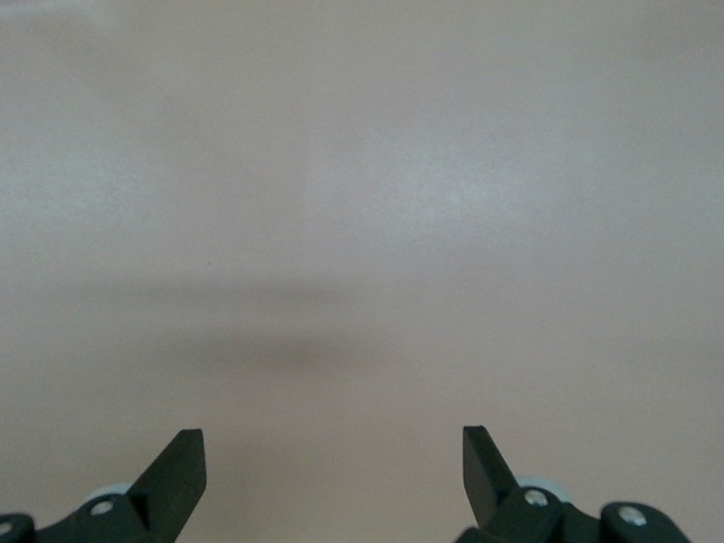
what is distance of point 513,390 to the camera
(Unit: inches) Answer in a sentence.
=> Relative to the camera, point 513,390 sits at a depth of 24.0 in.
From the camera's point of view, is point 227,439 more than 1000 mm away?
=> no
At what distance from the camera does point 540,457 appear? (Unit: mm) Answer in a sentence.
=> Point 540,457 sits 617 mm from the camera.
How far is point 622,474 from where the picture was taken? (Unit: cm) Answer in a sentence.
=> Along the camera's viewing axis, point 622,474 is 61.7 cm out.
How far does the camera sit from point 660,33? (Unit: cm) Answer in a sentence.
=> The camera sees point 660,33 at a depth of 55.5 cm.
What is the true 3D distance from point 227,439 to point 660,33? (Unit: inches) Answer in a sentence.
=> Point 227,439 and point 660,33 are 31.3 in apart.
